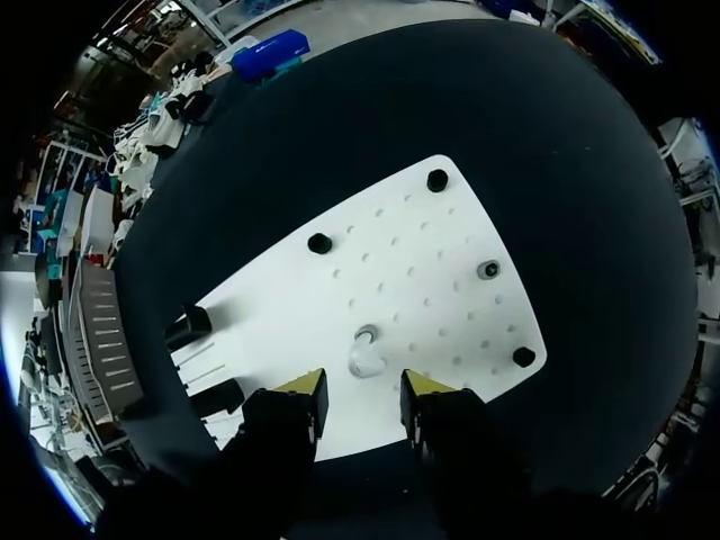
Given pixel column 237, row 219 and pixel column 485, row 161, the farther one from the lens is pixel column 237, row 219.
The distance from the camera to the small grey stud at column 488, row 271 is 12 cm.
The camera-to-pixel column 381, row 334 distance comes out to 14 cm.
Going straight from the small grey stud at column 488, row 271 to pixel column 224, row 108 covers 59 cm.
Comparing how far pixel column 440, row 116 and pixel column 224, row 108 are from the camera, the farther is pixel column 224, row 108.
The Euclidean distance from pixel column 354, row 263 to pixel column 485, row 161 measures 12 cm.
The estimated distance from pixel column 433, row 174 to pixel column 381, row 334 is 10 cm.
